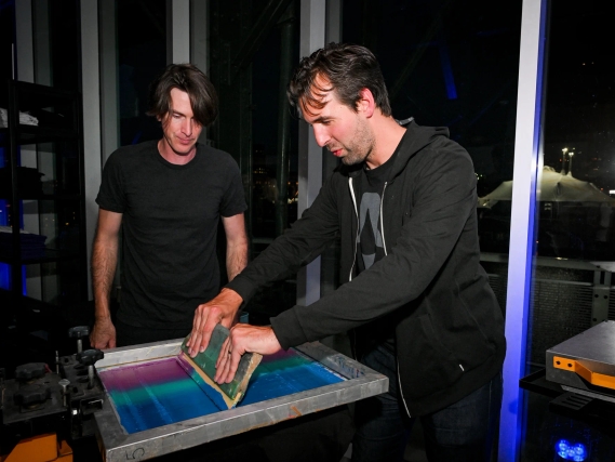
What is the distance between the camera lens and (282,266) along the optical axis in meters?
1.51

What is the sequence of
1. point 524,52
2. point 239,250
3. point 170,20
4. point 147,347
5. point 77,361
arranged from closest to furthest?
point 77,361 → point 147,347 → point 524,52 → point 239,250 → point 170,20

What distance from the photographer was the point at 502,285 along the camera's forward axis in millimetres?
2243

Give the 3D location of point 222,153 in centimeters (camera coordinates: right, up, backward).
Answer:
(-40, 36, -212)

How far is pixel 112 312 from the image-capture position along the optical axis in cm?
301

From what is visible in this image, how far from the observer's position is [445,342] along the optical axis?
4.21 feet

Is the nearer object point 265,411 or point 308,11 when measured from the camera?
point 265,411

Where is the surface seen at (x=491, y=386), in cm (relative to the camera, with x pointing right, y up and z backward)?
(56, -47, -138)

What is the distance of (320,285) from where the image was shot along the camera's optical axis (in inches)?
102

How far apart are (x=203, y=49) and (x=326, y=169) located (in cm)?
131

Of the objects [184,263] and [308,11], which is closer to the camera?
[184,263]

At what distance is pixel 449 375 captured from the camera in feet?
4.22

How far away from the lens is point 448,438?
1.36m

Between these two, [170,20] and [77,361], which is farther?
[170,20]

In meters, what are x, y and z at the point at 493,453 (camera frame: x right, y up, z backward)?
(0.86, -1.03, -2.12)

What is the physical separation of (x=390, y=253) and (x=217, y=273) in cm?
118

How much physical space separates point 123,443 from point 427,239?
0.74 metres

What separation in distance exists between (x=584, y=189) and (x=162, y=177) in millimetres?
1782

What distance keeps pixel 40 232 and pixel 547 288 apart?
3844 millimetres

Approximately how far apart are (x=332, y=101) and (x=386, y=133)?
20cm

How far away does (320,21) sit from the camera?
2358mm

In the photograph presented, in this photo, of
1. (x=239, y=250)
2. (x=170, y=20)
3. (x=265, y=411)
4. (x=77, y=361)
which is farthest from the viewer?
(x=170, y=20)

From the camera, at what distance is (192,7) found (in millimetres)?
2992
